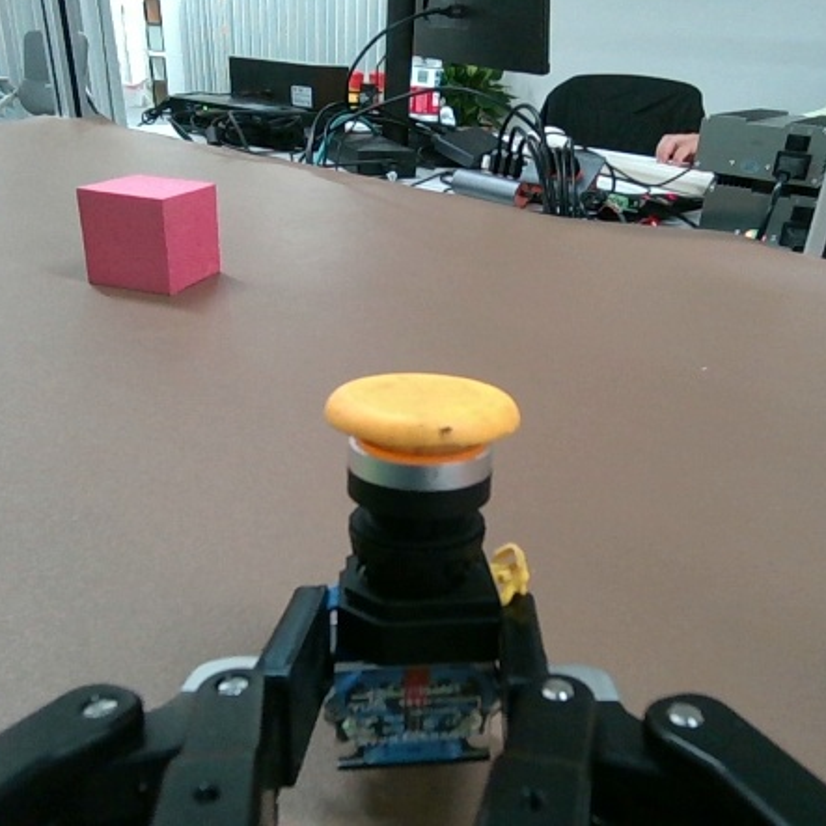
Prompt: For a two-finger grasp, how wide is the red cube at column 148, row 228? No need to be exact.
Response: 0.08 m

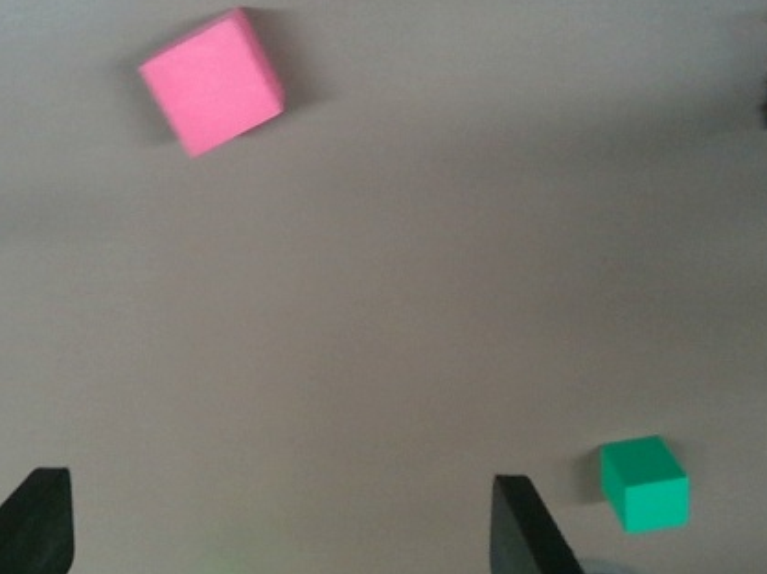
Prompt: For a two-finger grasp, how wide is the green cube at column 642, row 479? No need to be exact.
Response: 0.06 m

